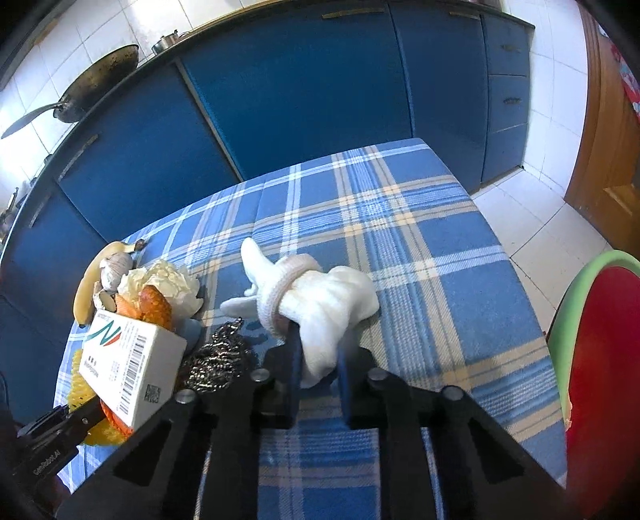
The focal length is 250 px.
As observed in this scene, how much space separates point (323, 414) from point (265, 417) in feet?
0.17

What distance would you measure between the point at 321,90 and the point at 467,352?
526 mm

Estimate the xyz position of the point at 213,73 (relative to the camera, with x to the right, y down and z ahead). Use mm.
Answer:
(-195, -356, 322)

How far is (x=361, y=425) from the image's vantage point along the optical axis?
6.5 cm

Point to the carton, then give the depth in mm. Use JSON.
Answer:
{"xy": [128, 360], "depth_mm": 81}

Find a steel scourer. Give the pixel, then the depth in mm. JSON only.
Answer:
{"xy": [216, 360], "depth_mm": 108}

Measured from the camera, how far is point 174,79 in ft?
0.98

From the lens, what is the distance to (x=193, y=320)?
156 mm

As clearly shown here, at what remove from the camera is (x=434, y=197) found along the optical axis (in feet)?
0.57

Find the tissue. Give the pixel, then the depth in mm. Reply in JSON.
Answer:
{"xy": [164, 280], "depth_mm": 151}

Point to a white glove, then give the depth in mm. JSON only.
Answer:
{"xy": [320, 296], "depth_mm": 108}

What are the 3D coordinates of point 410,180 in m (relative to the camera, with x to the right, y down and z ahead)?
(0.079, -0.072, 0.192)

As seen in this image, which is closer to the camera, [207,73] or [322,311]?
[322,311]

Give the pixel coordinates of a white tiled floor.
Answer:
(540, 216)

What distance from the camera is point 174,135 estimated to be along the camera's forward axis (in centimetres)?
37.5

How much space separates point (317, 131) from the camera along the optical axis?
490mm

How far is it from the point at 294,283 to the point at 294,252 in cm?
6.6

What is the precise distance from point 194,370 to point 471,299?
0.15m

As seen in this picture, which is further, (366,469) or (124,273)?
(124,273)

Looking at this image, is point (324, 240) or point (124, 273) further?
point (124, 273)

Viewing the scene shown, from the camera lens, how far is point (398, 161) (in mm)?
215

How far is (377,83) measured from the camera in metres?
0.44
